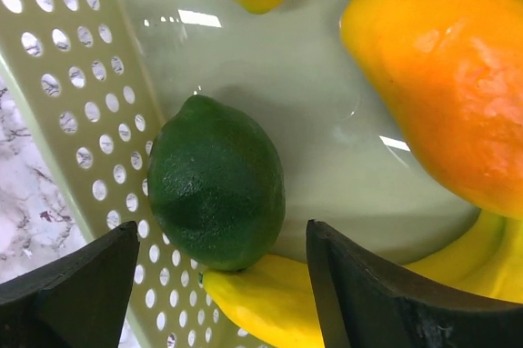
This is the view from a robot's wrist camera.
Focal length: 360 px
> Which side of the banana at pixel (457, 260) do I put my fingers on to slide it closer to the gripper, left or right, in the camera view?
right
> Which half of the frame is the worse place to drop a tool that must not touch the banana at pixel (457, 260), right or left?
right
